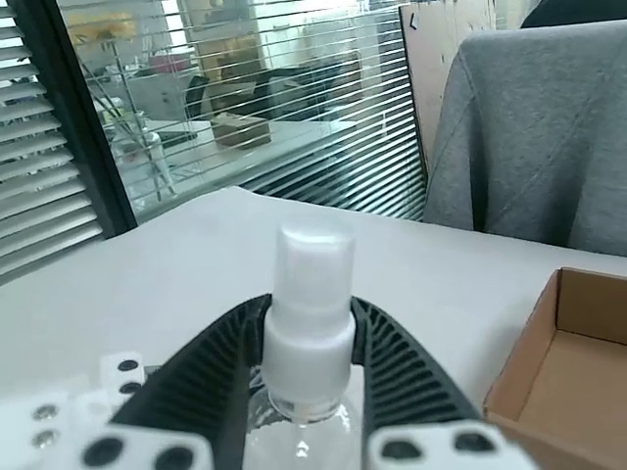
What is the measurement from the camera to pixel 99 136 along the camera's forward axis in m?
0.619

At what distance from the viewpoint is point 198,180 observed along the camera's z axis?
0.791 m

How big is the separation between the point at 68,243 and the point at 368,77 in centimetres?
71.5

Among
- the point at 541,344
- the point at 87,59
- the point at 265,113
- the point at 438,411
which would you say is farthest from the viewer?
the point at 265,113

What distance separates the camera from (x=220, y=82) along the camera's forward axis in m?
0.785

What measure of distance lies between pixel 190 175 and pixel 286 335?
710 mm

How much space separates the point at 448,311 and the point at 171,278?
0.301m

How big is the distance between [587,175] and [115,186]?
0.599 m

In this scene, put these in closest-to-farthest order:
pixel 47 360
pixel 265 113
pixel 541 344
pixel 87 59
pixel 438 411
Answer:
pixel 438 411
pixel 541 344
pixel 47 360
pixel 87 59
pixel 265 113

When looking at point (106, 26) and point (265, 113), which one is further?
point (265, 113)

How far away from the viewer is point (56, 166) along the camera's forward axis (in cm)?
60.9

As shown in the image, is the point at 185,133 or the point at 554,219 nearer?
the point at 554,219

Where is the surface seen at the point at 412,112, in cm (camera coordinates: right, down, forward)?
(22.8, -31.2, 112.0)

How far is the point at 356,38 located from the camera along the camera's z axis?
0.972 metres

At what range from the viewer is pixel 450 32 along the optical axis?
1097 millimetres

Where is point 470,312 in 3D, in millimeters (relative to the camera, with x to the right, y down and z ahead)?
(120, 63, 360)

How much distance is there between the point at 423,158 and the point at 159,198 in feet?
2.214

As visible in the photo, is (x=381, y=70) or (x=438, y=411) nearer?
(x=438, y=411)

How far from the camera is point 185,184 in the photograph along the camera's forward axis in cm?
77.4

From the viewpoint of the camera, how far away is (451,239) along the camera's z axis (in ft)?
1.541

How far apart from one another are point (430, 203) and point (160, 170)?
1.476ft

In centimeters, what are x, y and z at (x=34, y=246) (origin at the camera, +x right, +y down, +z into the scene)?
(-39.4, 1.5, 60.7)

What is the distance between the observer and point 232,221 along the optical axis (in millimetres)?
611
